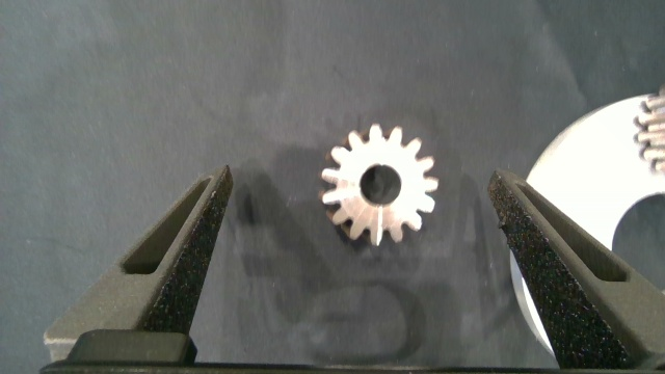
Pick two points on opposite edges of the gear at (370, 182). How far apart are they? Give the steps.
Actual size ≈ 3.9 cm
Endpoints: (322, 174), (426, 192)
Size in pixels = √((426 - 322)² + (192 - 174)²) = 106 px
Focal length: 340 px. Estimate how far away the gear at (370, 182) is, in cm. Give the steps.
Depth = focal length · actual size / size in pixels = 340 · 3.9 / 106 = 12.5 cm
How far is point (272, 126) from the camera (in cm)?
14.1
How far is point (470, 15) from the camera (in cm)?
14.8
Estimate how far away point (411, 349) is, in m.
0.151
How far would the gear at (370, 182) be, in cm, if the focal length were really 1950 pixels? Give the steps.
Depth = focal length · actual size / size in pixels = 1950 · 3.9 / 106 = 71.7 cm
